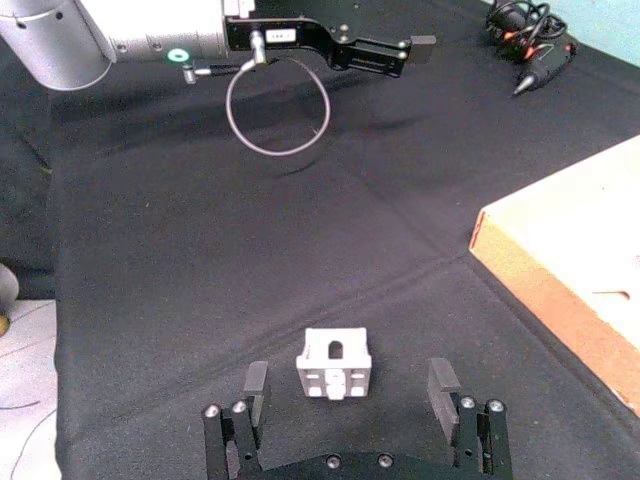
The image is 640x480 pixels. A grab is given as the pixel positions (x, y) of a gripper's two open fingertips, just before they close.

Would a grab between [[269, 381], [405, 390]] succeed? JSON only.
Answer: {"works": true}

